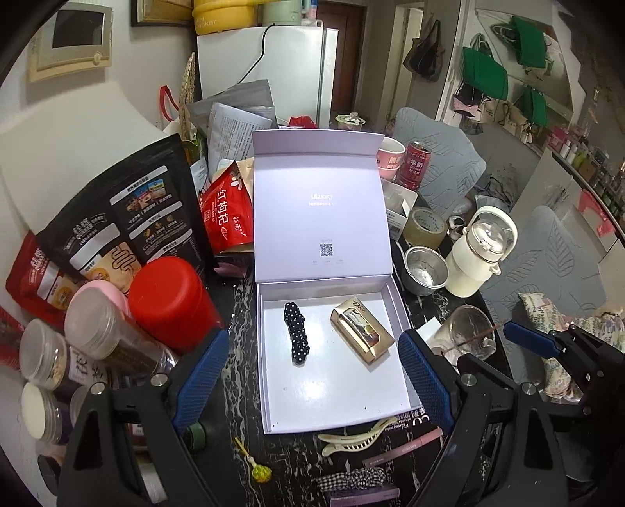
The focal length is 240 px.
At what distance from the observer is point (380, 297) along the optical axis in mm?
417

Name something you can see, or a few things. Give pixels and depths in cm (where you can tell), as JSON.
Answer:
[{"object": "open white gift box", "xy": [352, 406], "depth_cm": 30.1}, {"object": "pink stick", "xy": [402, 449], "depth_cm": 24.9}, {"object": "black dotted hair scrunchie", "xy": [296, 332], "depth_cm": 34.8}, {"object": "checked scrunchie", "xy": [352, 480]}, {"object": "small gold box", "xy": [361, 330], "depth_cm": 33.9}, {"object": "lollipop", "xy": [256, 466], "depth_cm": 22.6}]

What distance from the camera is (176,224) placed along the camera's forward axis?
0.290 metres

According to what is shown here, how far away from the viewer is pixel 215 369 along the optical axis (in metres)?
0.094

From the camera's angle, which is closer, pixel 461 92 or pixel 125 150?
pixel 125 150

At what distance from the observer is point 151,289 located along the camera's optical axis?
0.763 feet

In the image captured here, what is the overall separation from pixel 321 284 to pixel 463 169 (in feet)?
1.628

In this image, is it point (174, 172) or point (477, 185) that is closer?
point (174, 172)

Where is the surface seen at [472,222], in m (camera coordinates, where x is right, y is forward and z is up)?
(0.285, 0.352, 0.074)

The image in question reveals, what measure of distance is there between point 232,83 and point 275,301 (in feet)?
2.596

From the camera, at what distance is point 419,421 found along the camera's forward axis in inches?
10.63

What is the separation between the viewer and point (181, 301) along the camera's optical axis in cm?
23.4

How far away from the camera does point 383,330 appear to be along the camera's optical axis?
13.37 inches

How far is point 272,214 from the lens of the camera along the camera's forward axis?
1.211 ft

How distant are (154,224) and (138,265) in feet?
0.202

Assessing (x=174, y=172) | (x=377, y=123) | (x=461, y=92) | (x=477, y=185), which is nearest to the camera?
(x=174, y=172)

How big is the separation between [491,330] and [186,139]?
0.682 meters

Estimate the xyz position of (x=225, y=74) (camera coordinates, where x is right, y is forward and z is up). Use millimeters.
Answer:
(-306, 616, 677)
